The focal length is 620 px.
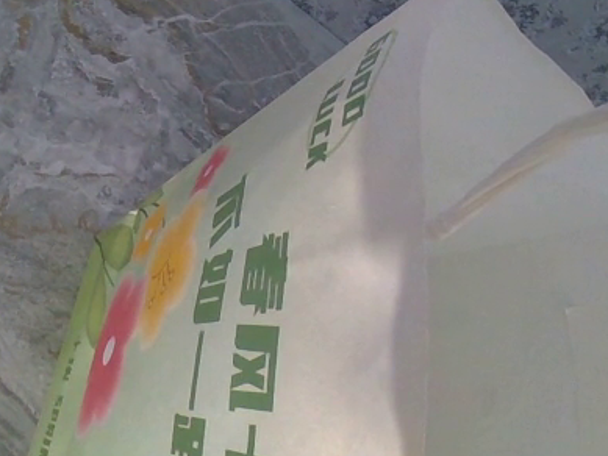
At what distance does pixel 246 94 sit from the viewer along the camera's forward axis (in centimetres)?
43.7

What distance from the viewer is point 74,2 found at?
14.58 inches

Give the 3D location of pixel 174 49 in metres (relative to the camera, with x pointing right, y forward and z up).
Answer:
(-0.085, 0.408, 0.116)

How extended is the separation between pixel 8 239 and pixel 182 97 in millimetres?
147

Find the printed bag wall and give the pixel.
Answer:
(318, 311)

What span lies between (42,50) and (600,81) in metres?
0.425

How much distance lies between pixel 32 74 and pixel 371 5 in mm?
273

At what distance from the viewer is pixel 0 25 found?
339mm

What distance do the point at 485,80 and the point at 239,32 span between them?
1.113ft

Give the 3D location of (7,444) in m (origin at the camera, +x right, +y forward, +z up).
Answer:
(-0.147, 0.289, -0.107)

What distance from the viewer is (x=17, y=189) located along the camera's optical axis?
0.323m

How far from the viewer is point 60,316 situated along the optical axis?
320 mm

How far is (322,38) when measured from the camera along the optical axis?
50.3 cm

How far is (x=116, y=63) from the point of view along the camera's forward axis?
379mm

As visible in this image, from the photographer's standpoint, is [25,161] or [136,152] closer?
[25,161]

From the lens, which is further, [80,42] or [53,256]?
[80,42]

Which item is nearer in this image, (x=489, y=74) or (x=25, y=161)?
(x=489, y=74)

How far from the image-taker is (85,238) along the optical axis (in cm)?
34.0
